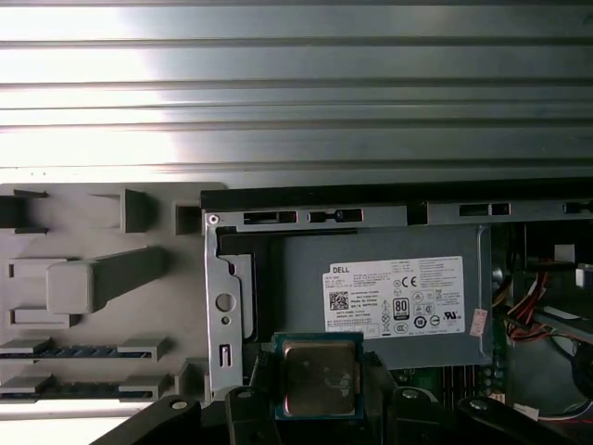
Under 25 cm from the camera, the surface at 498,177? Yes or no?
no
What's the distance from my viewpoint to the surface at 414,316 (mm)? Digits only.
201
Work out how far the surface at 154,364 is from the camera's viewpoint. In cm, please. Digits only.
35.1
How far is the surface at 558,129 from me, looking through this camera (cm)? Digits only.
36.0
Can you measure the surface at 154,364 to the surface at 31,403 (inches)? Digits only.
5.1
